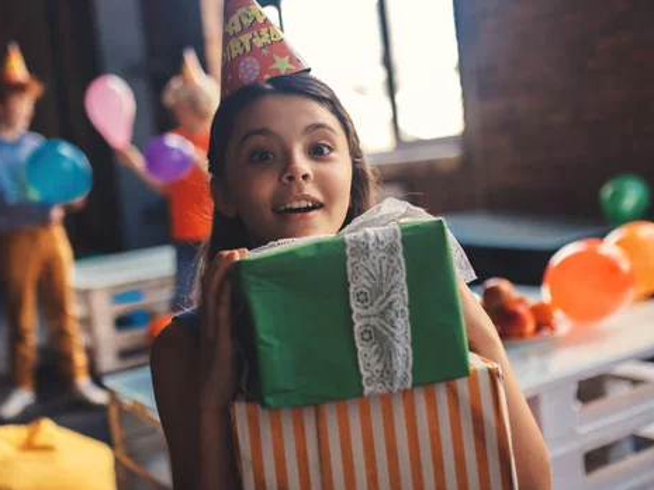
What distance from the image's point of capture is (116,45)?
578cm

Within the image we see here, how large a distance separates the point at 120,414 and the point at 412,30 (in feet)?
10.8

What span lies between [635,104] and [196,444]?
286cm

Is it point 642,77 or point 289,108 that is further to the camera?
point 642,77

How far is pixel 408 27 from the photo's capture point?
442cm

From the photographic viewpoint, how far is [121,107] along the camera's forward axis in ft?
9.29

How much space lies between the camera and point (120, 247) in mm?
6025

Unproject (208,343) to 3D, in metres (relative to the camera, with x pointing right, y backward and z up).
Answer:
(-0.11, -0.70, -0.09)

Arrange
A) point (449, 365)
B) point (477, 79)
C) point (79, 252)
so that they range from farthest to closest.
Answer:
point (79, 252) → point (477, 79) → point (449, 365)

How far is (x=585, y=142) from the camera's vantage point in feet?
11.1

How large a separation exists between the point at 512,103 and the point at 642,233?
6.48 feet

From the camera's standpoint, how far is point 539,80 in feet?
11.6

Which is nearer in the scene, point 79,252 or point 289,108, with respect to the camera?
point 289,108

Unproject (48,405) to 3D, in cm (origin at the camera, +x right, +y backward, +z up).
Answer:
(-116, -304, -67)

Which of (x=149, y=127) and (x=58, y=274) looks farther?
(x=149, y=127)

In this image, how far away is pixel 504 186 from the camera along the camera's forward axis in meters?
3.82

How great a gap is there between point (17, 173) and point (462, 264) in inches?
91.4

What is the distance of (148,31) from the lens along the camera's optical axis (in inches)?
236

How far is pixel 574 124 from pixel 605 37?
0.40 meters

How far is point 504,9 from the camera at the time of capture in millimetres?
3610

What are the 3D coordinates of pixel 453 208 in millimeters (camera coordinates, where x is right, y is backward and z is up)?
(697, -4147, 202)

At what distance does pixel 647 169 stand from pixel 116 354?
2.45 metres

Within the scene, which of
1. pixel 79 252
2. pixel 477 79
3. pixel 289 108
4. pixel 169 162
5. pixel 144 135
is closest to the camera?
pixel 289 108
